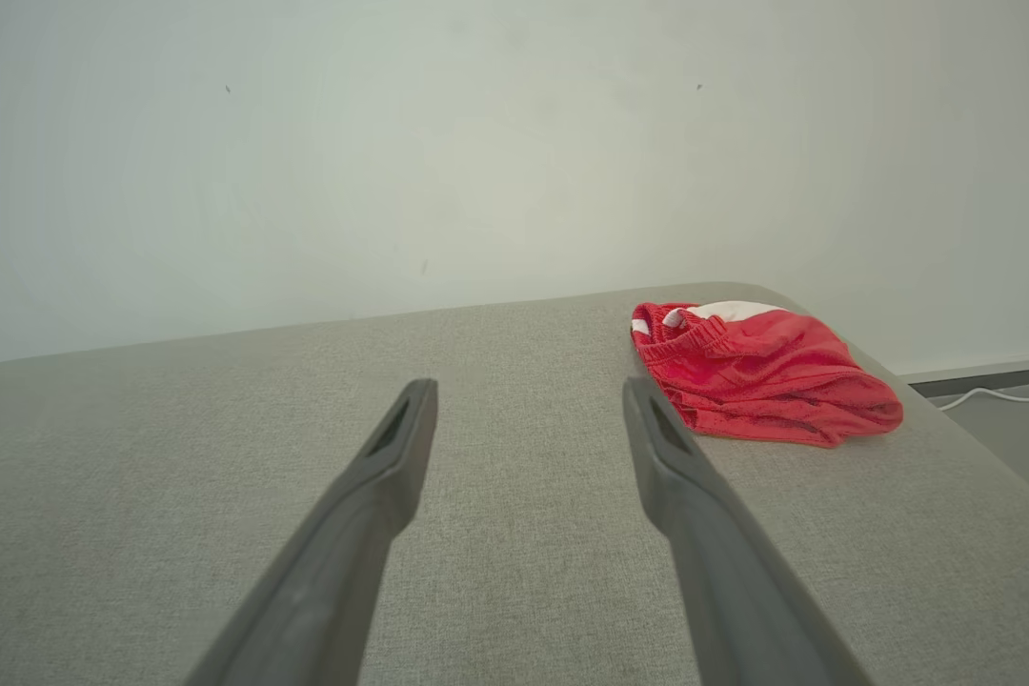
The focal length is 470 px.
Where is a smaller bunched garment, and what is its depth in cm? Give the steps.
Pixel: (760, 372)
Edges: (642, 361), (886, 384)
Size in pixels = √((886 − 642)² + (384 − 361)²) = 245 px
Real size ≈ 15.1 cm
Depth = focal length × real size ÷ size in pixels = 470 × 15.1 ÷ 245 = 29.0 cm
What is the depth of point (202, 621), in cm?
21.8
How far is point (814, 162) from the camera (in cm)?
61.5
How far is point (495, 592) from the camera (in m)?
0.227
